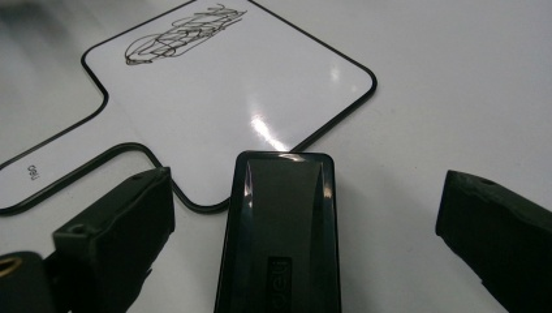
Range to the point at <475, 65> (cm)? The camera is 21.4cm from the point at <475, 65>.
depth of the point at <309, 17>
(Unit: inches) Its depth is about 10.3in.
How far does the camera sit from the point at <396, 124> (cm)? I'd say 18.7cm.
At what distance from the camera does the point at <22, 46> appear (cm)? The depth is 26.6cm.
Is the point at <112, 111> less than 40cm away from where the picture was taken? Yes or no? yes
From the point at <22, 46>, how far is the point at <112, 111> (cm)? Roughly 15.1cm in a straight line.
